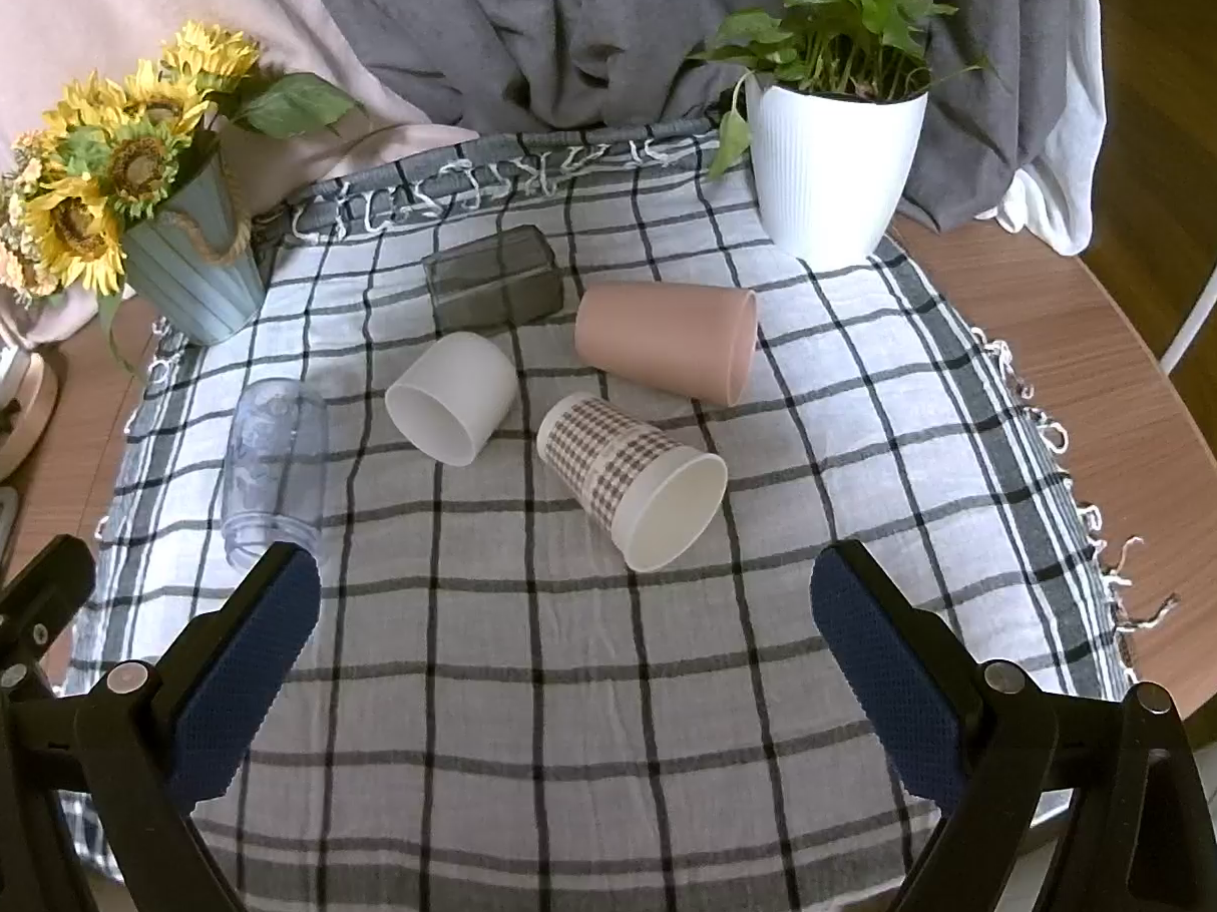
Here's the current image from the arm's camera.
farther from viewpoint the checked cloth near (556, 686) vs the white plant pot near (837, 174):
The white plant pot.
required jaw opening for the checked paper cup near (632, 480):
5.9 centimeters.
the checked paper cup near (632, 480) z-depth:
29.5 centimeters.
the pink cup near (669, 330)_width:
6.7 centimeters.
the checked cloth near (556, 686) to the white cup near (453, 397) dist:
17.1 centimeters.
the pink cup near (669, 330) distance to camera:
36.5 centimeters.
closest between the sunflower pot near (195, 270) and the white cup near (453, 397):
The white cup.
